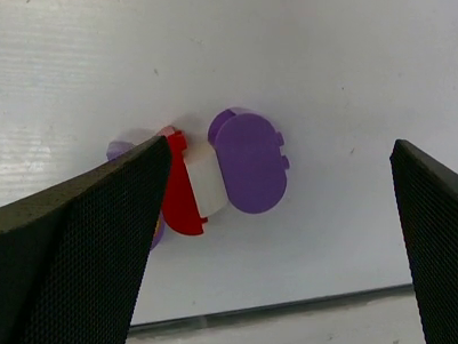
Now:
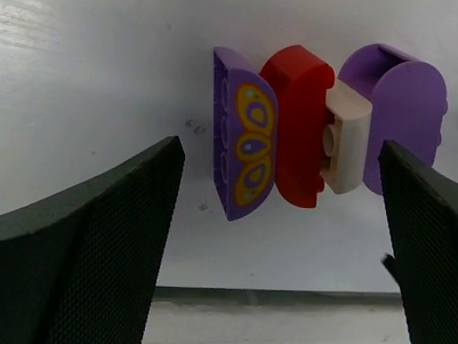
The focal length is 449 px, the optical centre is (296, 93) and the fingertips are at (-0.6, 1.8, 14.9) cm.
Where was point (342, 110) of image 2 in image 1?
[188, 161]
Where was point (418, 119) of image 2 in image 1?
[259, 153]
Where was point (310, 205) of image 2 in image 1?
[198, 232]
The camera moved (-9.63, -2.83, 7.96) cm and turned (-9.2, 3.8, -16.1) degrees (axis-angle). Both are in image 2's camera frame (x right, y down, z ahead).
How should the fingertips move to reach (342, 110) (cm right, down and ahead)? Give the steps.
In image 1: (188, 161)
Lens distortion: small
With the camera's turn undone = (188, 161) rotated by (9.2, -3.8, 16.1) degrees = (152, 53)
Disparity in x = 152 - 342 = -190 px
Pixels from centre = 152 - 296 = -144 px
Depth = (focal length × move right - pixels from centre × move ahead) / disparity = (449 × (-9.63) - (-144) × 7.96) / (-190) = (-4323.87 - (-1146.24)) / (-190) = -3177.63 / (-190) = 16.7 cm
Right of the camera = (x - centre x) × depth / focal length = (342 - 296) × 16.7 / 449 = 1.7 cm
Down from the camera = (y - centre y) × depth / focal length = (110 - 93) × 16.7 / 449 = 0.6 cm
Offset = (right, down, depth) - fingertips = (1.7, 0.6, 16.7) - (-0.6, 1.8, 14.9) = (2.3, -1.2, 1.8) cm
If I closed now, would that point be between the fingertips? no
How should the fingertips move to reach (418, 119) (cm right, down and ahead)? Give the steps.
In image 1: (259, 153)
Lens distortion: small
With the camera's turn undone = (259, 153) rotated by (9.2, -3.8, 16.1) degrees = (224, 65)
Disparity in x = 224 - 418 = -194 px
Pixels from centre = 224 - 296 = -72 px
Depth = (focal length × move right - pixels from centre × move ahead) / disparity = (449 × (-9.63) - (-72) × 7.96) / (-194) = (-4323.87 - (-573.12)) / (-194) = -3750.75 / (-194) = 19.3 cm
Right of the camera = (x - centre x) × depth / focal length = (418 - 296) × 19.3 / 449 = 5.2 cm
Down from the camera = (y - centre y) × depth / focal length = (119 - 93) × 19.3 / 449 = 1.1 cm
Offset = (right, down, depth) - fingertips = (5.2, 1.1, 19.3) - (-0.6, 1.8, 14.9) = (5.8, -0.7, 4.4) cm
If I closed now, would that point be between the fingertips? no
